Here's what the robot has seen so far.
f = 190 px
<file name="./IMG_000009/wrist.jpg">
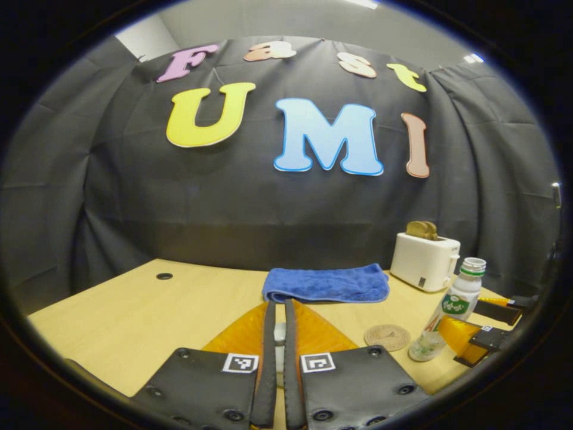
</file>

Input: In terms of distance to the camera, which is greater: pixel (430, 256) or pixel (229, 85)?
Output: pixel (229, 85)
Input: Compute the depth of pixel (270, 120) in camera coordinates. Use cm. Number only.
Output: 61.5
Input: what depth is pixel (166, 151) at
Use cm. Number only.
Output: 56.2
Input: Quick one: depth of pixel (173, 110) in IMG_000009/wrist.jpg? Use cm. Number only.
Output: 56.6
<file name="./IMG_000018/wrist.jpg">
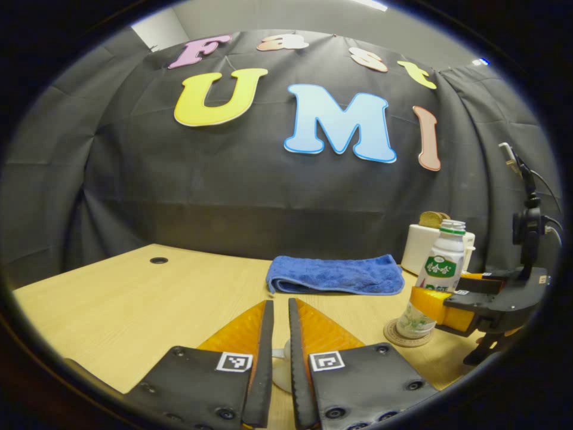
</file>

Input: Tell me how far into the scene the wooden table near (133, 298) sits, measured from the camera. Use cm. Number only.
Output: 23.5
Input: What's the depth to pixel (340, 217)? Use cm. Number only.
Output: 57.3
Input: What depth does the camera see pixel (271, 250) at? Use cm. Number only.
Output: 58.8
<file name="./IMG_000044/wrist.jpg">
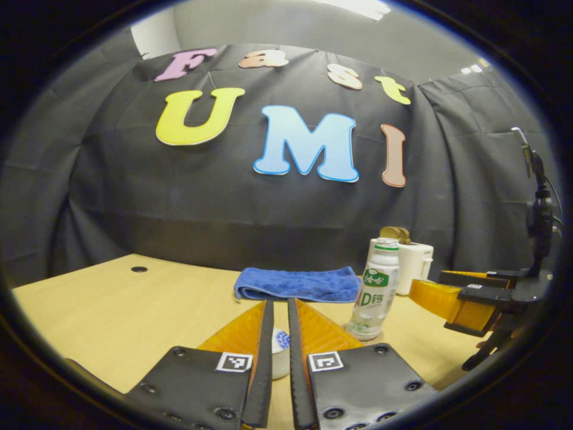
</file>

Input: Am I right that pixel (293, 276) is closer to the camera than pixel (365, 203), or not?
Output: yep
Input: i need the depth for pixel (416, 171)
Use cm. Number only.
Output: 71.8
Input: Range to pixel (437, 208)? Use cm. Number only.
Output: 70.9
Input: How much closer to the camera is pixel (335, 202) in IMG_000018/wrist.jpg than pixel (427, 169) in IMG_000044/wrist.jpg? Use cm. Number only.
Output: 14.9
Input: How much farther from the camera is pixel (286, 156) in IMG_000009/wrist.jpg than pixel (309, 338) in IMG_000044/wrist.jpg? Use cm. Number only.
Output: 52.6
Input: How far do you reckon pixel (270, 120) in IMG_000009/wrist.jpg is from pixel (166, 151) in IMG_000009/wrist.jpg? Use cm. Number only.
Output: 40.8
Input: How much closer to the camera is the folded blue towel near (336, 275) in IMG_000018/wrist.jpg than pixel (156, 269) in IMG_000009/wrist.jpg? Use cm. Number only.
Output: 12.1
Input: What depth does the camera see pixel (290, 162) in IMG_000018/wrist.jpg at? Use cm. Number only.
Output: 56.9
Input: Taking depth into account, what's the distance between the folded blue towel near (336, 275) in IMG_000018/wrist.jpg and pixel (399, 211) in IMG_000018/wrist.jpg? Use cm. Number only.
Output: 35.5
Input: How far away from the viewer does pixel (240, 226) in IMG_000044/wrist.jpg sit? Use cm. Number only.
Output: 61.6
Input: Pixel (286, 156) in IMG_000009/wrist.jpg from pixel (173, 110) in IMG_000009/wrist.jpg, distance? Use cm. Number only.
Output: 53.5
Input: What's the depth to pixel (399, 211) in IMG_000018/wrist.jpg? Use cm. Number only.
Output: 57.2
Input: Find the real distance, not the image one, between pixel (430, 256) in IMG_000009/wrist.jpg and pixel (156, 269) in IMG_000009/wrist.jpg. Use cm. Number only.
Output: 88.7
